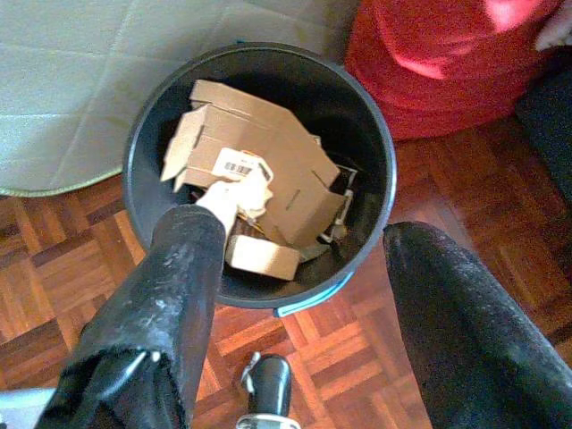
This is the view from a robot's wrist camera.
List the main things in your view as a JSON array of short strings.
["black bin", "cardboard pieces", "crumpled pale item", "wooden parquet floor", "red fabric", "pale quilted fabric", "dark gripper fingers"]
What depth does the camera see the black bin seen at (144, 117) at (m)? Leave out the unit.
0.417
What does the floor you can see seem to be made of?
The floor seems to be made of wood, laid in a parquet pattern.
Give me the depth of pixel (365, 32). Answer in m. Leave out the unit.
0.410
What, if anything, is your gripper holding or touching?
Nothing clearly held; a crumpled pale item is near the left finger's tip.
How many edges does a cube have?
A cube has twelve edges.
